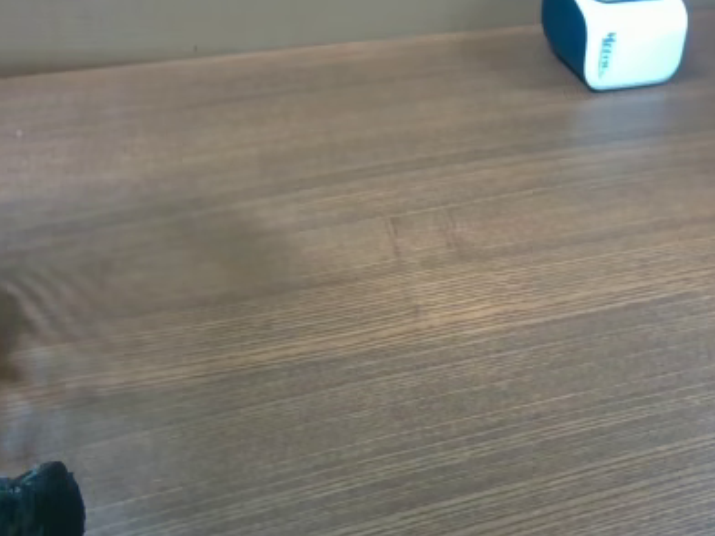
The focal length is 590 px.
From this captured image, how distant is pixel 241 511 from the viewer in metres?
0.236

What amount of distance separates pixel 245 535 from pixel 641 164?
1.103 feet

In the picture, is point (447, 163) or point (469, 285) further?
point (447, 163)

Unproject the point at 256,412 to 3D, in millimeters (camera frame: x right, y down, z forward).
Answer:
(-45, 65, 270)

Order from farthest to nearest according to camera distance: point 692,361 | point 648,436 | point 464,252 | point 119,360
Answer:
point 464,252, point 119,360, point 692,361, point 648,436

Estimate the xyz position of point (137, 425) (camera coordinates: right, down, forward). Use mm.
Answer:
(-97, 70, 270)

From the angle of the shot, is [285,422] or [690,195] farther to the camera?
[690,195]

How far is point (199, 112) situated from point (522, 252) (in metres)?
0.289

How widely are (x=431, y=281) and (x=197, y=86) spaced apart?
1.015 ft

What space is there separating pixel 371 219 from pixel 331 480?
0.567 ft

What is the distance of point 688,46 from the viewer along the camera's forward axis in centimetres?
52.5

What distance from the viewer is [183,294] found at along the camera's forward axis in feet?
1.090

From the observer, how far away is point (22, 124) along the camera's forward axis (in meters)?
0.489

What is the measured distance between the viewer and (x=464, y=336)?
29.3 centimetres

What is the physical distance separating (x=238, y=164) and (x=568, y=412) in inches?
11.04

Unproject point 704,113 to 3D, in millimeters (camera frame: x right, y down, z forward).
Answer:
(270, -120, 436)

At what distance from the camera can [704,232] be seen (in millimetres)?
335

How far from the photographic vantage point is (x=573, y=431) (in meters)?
0.247

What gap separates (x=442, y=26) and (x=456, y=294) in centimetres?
36.5

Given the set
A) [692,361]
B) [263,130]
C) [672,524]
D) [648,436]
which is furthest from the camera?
[263,130]

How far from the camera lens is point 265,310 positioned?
1.042 feet

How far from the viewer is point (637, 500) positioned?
0.222 metres

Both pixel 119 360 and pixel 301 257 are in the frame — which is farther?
pixel 301 257
